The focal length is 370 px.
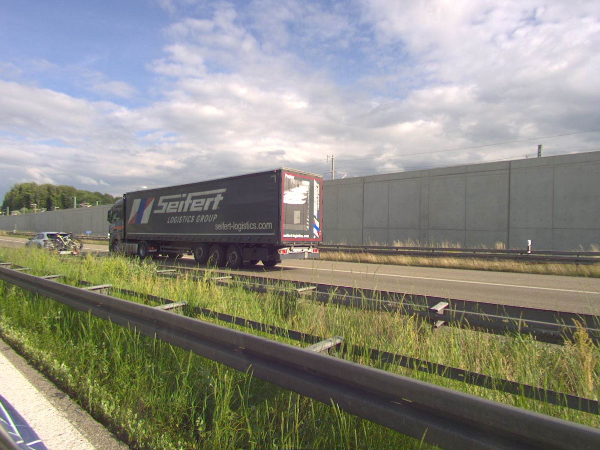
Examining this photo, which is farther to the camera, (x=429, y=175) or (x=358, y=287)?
(x=429, y=175)

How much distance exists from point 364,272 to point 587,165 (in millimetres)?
13865

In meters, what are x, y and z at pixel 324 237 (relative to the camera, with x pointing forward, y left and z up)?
(12.83, -0.85, -0.42)

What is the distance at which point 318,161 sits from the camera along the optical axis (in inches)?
512

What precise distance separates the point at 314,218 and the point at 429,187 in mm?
14647

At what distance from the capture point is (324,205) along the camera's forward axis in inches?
508

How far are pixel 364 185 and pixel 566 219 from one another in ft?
42.9

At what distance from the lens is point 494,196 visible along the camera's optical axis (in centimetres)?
2244

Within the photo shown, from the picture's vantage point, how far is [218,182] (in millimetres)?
17087

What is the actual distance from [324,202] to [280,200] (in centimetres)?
232

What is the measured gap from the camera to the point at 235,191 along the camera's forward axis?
634 inches

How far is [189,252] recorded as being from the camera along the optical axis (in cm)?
1848

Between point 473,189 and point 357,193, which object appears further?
point 473,189

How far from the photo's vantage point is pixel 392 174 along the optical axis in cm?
2688

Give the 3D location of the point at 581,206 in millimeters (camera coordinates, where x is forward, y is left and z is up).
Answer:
(19677, -14800, 957)

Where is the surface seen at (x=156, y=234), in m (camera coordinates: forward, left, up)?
(20.31, 7.76, -0.48)

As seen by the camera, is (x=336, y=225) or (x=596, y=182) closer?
(x=336, y=225)

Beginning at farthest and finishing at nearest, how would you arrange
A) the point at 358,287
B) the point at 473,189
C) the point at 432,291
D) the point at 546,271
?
the point at 473,189 > the point at 546,271 > the point at 358,287 > the point at 432,291

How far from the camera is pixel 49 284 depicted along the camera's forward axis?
5.62m

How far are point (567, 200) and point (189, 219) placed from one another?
19884 mm

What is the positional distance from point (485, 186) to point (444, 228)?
349cm

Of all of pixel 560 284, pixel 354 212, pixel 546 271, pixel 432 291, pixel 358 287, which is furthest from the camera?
pixel 546 271

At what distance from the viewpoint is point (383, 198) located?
27399mm
